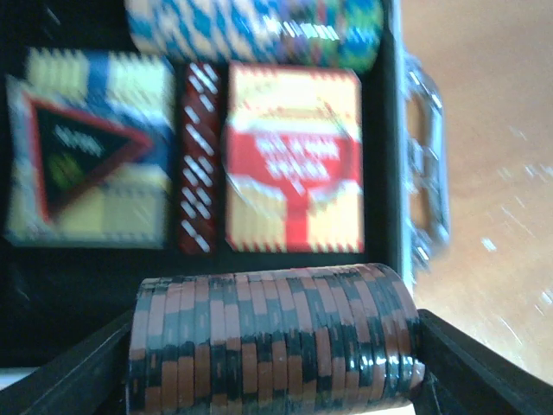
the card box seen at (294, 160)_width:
6.7 centimetres
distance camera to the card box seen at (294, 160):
16.2 centimetres
